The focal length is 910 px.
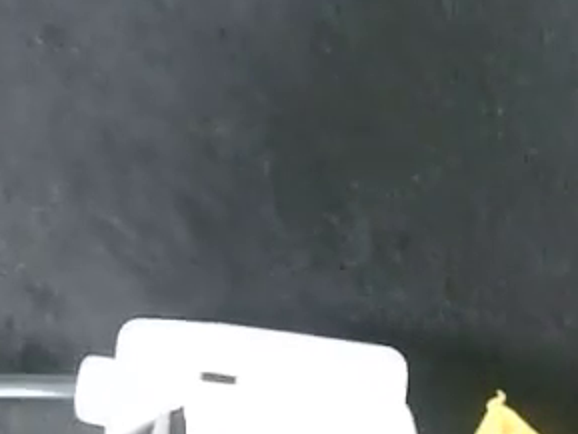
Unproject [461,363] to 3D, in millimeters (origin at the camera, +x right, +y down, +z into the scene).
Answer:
(32, 27, 168)

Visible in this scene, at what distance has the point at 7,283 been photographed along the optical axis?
6.94 inches

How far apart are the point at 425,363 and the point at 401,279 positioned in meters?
0.016

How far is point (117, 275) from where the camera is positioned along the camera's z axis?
17.5cm

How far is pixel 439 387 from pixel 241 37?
2.99 inches

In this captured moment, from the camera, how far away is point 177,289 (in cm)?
17.3

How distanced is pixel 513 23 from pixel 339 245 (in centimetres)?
5.1

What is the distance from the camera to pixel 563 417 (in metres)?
0.165

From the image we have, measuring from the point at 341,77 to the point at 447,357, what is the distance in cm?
5.6

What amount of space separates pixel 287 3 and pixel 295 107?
0.065 feet

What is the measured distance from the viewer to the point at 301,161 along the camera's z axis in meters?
0.174

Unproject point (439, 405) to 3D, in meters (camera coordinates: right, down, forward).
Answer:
(0.028, 0.035, 0.167)

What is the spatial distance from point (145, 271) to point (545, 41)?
8.5cm

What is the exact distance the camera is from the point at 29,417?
173 mm

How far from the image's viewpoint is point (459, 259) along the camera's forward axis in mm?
170

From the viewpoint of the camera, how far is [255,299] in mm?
172

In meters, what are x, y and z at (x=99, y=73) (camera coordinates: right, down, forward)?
(-0.037, -0.028, 0.179)

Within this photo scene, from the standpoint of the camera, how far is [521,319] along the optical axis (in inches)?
6.61
